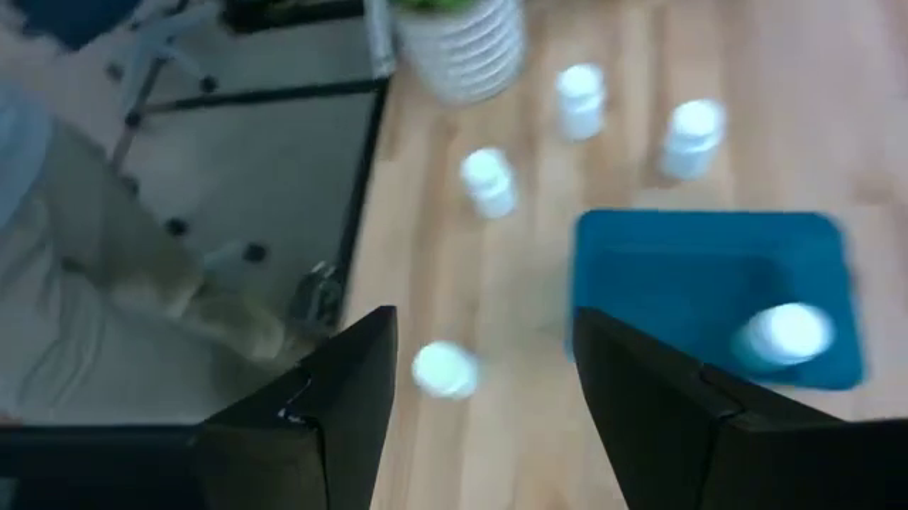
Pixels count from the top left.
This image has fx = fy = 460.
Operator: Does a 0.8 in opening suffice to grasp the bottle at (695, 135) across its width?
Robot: no
